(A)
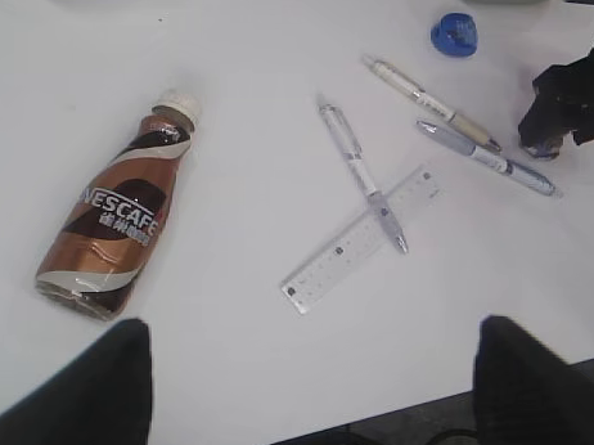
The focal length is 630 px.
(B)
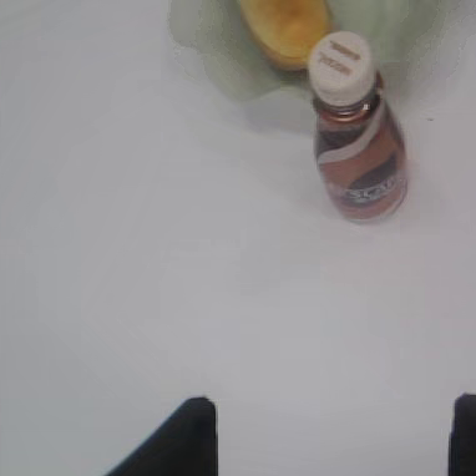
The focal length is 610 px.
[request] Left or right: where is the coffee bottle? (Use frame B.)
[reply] Right.
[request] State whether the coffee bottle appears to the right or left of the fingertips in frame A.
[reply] Left.
